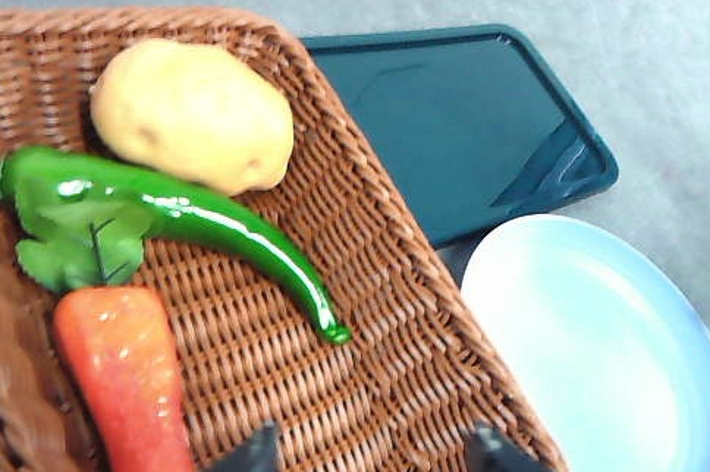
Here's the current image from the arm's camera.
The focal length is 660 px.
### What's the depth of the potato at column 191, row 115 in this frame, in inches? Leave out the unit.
11.2

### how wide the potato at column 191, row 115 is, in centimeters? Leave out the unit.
6.1

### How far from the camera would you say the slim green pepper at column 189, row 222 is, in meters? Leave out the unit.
0.297

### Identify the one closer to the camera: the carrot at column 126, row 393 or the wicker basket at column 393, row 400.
carrot

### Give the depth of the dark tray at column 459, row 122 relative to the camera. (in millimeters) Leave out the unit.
471

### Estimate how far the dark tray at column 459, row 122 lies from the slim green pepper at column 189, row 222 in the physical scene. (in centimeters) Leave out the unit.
24.4

